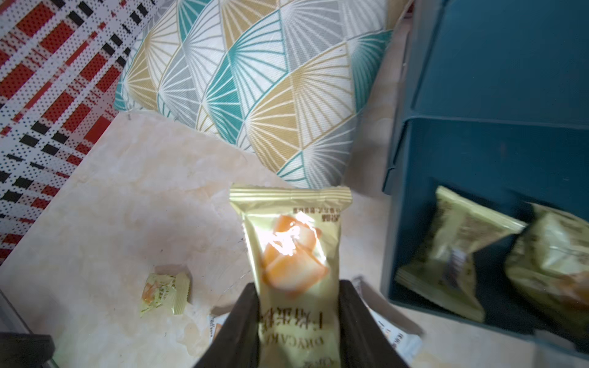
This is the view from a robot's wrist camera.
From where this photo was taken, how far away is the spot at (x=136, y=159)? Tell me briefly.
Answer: Depth: 0.430 metres.
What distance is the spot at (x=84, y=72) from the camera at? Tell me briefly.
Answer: About 0.486 metres from the camera.
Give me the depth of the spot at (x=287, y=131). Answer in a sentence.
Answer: The spot at (x=287, y=131) sits about 0.216 metres away.
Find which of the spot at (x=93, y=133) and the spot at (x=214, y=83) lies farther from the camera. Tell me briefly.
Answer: The spot at (x=93, y=133), by depth.
